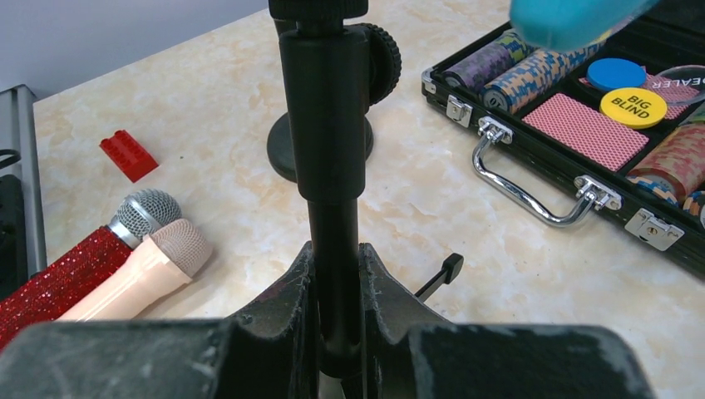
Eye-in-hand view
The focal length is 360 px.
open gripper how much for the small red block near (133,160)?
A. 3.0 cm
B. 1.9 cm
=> A. 3.0 cm
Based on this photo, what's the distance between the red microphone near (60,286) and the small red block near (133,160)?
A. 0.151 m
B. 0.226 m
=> A. 0.151 m
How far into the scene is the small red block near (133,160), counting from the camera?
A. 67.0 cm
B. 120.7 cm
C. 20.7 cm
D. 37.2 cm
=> D. 37.2 cm
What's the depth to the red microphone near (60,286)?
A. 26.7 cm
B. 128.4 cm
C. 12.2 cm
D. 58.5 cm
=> A. 26.7 cm
